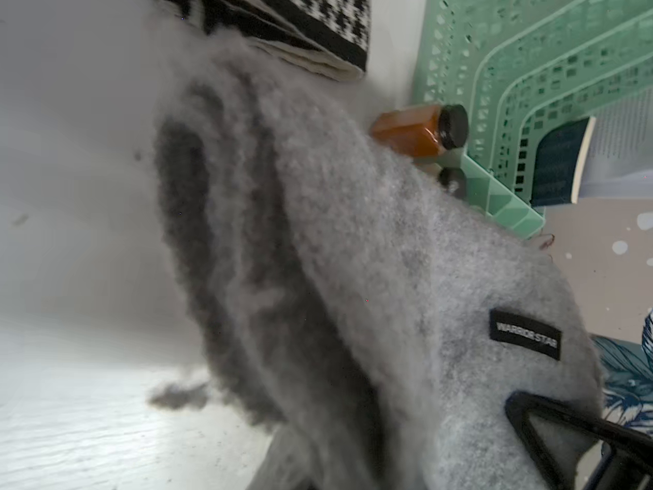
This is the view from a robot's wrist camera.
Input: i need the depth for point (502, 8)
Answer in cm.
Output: About 36.9 centimetres
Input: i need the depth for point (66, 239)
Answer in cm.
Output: About 23.4 centimetres
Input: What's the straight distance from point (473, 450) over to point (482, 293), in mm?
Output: About 84 millimetres
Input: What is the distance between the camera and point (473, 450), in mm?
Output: About 198 millimetres
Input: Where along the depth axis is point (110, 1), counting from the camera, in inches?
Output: About 9.1 inches
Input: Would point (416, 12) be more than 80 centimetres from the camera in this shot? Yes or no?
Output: No
